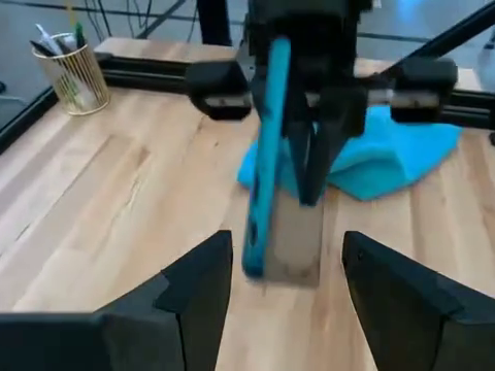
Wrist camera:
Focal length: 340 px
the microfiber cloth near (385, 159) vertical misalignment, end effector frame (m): down 0.049
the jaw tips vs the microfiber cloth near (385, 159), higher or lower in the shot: lower
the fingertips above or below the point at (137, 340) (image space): above
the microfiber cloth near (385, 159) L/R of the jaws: right
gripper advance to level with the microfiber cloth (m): 0.300
